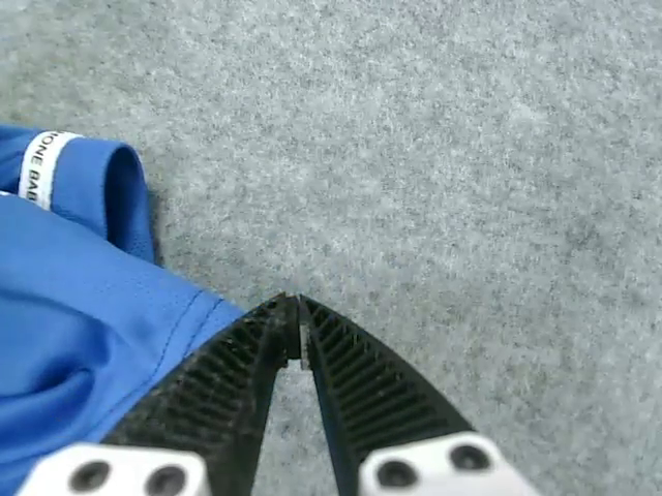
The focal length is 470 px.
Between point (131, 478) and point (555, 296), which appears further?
point (555, 296)

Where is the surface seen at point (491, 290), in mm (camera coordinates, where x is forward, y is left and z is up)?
(182, -65, -19)

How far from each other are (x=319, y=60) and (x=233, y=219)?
2.83 inches

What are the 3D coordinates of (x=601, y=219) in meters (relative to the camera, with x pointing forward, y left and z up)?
(0.193, -0.113, 0.009)

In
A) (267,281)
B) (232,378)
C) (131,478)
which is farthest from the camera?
(267,281)

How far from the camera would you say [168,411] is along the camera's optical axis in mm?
91

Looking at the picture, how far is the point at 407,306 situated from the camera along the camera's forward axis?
17.6 cm

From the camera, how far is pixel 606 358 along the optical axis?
18.5 centimetres

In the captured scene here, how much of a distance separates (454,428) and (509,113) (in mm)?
149

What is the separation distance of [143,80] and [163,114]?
15 mm

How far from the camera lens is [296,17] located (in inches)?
7.33

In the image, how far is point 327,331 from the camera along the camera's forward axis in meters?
0.122

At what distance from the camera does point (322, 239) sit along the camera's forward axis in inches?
6.90

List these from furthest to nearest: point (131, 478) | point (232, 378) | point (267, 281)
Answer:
point (267, 281) > point (232, 378) > point (131, 478)

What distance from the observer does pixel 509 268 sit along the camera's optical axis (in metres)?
0.185

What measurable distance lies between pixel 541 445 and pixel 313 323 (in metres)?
0.114

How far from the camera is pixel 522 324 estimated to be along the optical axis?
0.182 m

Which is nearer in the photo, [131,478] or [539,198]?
[131,478]

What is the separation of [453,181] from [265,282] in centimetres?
8.4

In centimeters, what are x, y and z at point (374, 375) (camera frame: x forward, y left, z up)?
(10.3, -1.1, -2.9)

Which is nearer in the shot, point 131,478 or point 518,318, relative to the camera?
point 131,478

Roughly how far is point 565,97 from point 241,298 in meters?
0.157

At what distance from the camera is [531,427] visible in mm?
177
